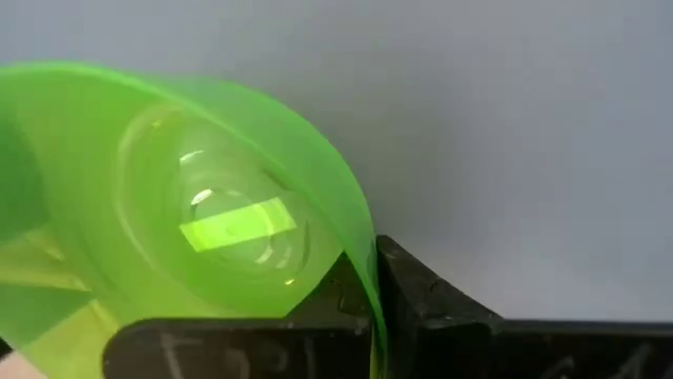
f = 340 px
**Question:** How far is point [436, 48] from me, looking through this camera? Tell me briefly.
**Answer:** Looks like 0.108 metres.

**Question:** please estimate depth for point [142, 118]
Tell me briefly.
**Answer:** About 0.121 metres from the camera.

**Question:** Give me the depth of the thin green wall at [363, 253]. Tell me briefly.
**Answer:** It's about 0.090 metres away.

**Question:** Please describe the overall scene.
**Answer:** A translucent green cup-like container occupies the left side of the view, with its open interior visible and its rim between the dark jaws of a gripper. A bright patch of light shows inside the container. The background is a plain, pale grey surface that appears out of focus.

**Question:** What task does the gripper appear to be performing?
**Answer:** The gripper appears to be grasping a translucent container by its rim.

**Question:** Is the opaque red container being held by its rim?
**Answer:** The container at the gripper is translucent green, not opaque red, and its rim does appear to be held between the jaws.

